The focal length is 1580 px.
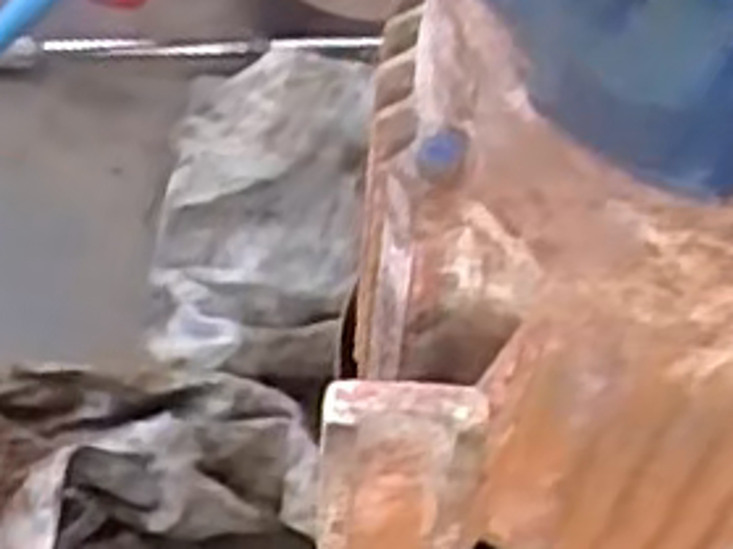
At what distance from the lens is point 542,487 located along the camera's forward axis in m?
0.430

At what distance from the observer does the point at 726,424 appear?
1.211 ft

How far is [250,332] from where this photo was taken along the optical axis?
0.560 meters

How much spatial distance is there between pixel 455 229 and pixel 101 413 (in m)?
0.228

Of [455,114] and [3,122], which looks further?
[3,122]

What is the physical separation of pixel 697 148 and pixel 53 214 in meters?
0.398

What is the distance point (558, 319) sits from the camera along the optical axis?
354 millimetres

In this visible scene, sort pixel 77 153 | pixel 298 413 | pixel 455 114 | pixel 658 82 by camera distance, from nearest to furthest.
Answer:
pixel 658 82, pixel 455 114, pixel 298 413, pixel 77 153

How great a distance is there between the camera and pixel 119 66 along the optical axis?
2.137 feet

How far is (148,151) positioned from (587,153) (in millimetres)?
362

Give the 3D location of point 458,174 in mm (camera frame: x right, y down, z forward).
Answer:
(20, -21, 338)

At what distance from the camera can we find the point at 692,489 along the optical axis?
15.93 inches

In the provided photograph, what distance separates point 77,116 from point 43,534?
0.696 feet

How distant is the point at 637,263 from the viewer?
32.1 cm

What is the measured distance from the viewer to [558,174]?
31.4 centimetres

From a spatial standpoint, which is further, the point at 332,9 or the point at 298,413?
the point at 332,9

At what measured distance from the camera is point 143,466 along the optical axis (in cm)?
52.1

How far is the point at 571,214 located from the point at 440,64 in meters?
0.045

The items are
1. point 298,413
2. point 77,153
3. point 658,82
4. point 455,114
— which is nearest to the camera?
point 658,82

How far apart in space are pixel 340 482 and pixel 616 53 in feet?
0.448

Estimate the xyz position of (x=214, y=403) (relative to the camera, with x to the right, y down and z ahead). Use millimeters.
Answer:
(-53, 45, 550)

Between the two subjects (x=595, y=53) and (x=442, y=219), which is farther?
(x=442, y=219)

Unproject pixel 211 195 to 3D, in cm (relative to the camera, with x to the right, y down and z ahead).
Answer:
(-5.7, -2.9, 57.4)
